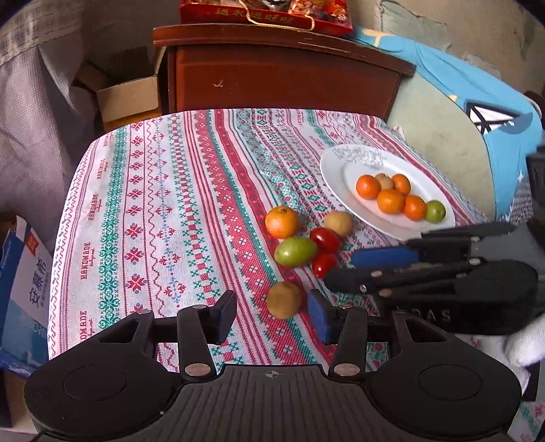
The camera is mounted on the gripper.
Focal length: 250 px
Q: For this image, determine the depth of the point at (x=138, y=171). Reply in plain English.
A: The camera is separated from the point at (x=138, y=171) by 28.5 cm.
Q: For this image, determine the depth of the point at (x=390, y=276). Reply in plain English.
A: The camera is separated from the point at (x=390, y=276) by 14.1 cm.
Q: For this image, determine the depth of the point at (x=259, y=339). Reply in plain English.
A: The camera is separated from the point at (x=259, y=339) by 17.6 cm.
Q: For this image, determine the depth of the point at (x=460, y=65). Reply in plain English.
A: The camera is separated from the point at (x=460, y=65) by 30.4 cm.
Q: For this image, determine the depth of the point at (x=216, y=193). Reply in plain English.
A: The camera is separated from the point at (x=216, y=193) by 27.1 cm.
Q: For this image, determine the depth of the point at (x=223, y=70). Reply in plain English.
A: The camera is separated from the point at (x=223, y=70) by 32.4 cm.
